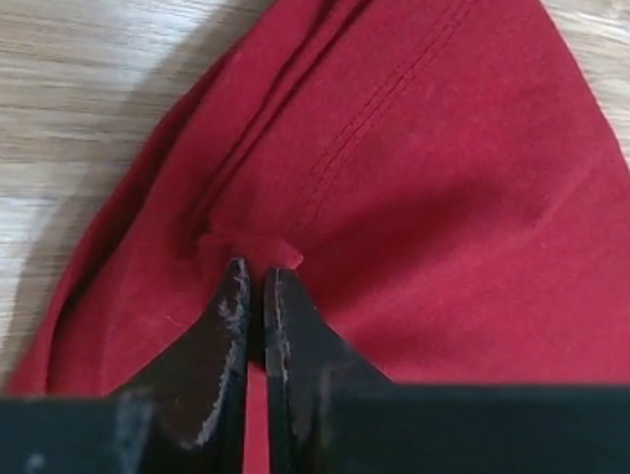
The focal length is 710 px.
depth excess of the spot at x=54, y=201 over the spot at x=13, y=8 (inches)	1
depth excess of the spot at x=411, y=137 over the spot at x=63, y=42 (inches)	2
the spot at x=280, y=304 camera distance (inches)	5
